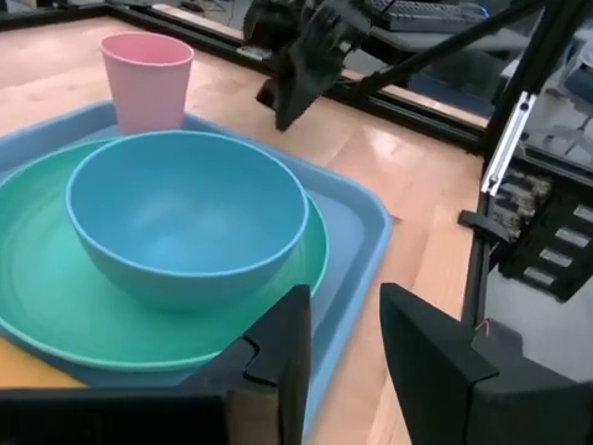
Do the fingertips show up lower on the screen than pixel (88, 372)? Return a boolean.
False
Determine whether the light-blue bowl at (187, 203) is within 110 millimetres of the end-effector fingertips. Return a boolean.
False
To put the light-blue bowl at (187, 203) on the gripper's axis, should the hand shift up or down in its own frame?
Down
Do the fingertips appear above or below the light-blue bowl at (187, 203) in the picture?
Below
